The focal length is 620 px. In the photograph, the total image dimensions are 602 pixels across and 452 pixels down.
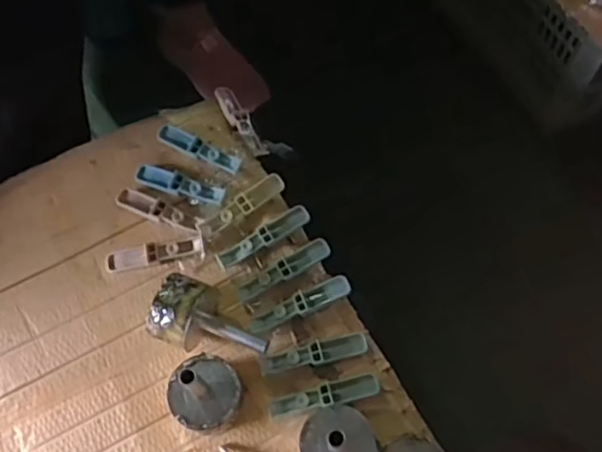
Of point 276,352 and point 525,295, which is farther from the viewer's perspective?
point 525,295

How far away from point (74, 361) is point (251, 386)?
17.1cm

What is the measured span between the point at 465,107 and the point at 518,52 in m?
0.195

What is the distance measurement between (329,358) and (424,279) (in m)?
0.598

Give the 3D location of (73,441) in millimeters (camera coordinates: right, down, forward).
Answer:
(-205, 194, 560)

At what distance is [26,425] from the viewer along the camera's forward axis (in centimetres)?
56.5

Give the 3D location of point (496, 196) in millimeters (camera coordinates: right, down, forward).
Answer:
(462, -69, 1464)

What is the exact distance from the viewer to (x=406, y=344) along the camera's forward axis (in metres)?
1.150

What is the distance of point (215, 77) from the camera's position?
1080 millimetres

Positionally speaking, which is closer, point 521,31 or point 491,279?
point 521,31

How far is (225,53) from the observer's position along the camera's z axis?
42.11 inches

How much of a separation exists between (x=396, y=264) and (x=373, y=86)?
33.0 cm

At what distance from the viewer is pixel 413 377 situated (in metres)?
1.126

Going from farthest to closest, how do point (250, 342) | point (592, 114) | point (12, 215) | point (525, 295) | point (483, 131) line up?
point (525, 295) → point (483, 131) → point (592, 114) → point (12, 215) → point (250, 342)

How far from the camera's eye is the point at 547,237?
145.1 centimetres

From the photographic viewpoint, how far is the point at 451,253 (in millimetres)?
1118

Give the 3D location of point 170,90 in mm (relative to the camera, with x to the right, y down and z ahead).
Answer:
(-228, -236, 1086)

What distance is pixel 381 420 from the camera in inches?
22.50

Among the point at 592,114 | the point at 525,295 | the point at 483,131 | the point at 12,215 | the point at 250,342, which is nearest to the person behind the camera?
the point at 250,342

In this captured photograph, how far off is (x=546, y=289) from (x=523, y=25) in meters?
0.705

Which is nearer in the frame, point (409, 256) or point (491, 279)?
point (409, 256)

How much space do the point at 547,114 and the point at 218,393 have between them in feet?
3.141

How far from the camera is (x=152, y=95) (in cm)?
108.3
